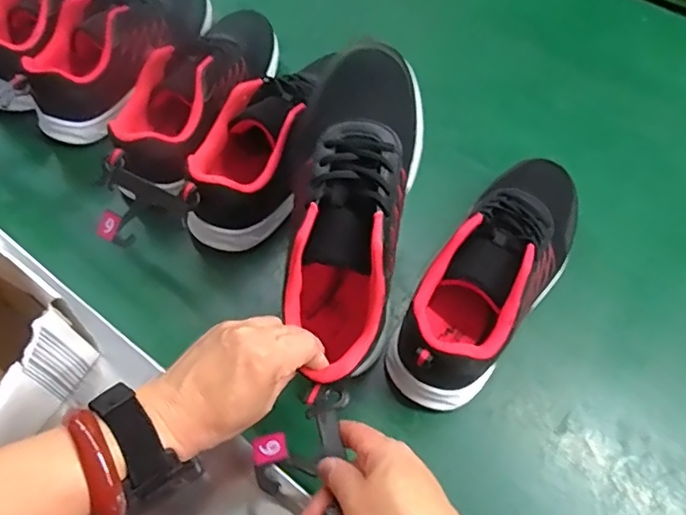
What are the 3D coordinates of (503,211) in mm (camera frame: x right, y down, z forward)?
(137, -39, 450)

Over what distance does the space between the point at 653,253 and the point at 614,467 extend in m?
0.212

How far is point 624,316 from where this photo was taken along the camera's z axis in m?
0.484

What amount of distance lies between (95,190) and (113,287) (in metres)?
0.109

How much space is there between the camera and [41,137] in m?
0.585

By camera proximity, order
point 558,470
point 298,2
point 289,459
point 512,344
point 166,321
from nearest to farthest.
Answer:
point 289,459 → point 558,470 → point 512,344 → point 166,321 → point 298,2

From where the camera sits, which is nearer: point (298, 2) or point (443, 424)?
point (443, 424)

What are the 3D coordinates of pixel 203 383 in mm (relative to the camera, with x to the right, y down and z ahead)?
(-85, 76, 320)

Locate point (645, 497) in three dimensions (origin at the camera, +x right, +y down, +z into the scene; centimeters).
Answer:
(23.1, 18.3, 40.2)

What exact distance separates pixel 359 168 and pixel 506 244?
0.149m

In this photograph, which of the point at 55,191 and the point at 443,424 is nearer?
the point at 443,424

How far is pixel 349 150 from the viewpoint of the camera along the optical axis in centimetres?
38.9

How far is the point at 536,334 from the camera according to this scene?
46.5 centimetres

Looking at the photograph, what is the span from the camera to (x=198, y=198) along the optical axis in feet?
1.472

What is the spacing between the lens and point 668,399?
449 mm

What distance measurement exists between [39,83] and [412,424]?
48.0 centimetres

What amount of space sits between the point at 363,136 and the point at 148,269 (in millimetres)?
261

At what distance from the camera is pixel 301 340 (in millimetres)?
346

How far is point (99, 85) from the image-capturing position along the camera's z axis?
555mm

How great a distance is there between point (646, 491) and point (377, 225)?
0.293 meters

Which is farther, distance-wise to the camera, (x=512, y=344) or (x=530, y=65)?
(x=530, y=65)

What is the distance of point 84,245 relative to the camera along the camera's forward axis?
0.511m

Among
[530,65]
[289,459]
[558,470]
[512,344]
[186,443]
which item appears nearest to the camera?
[186,443]
